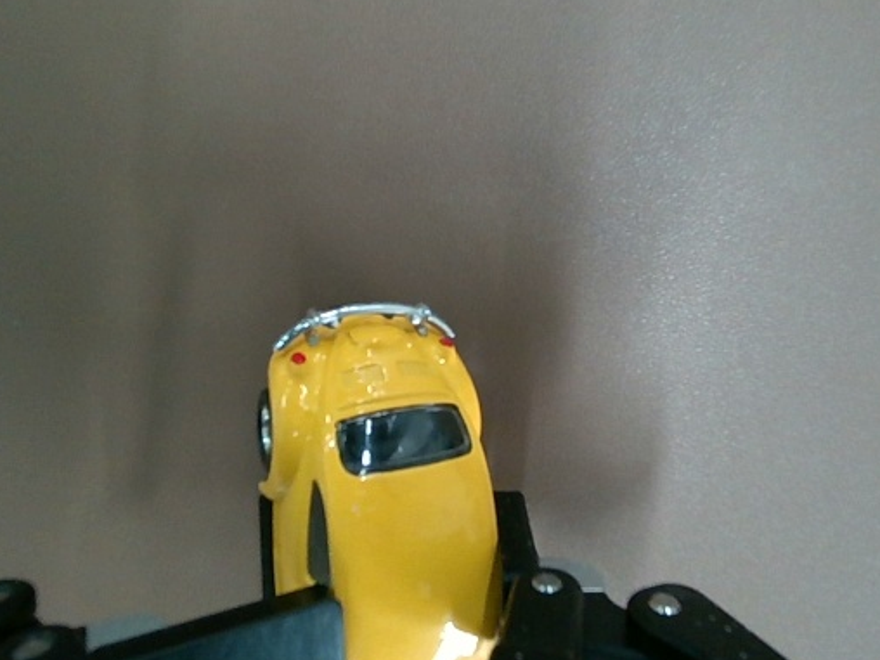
The TCP must translate sideways to align with the yellow beetle car, by 0.6 centimetres to the left.
Going by the hand-eye camera, the hand must shift toward the yellow beetle car up.
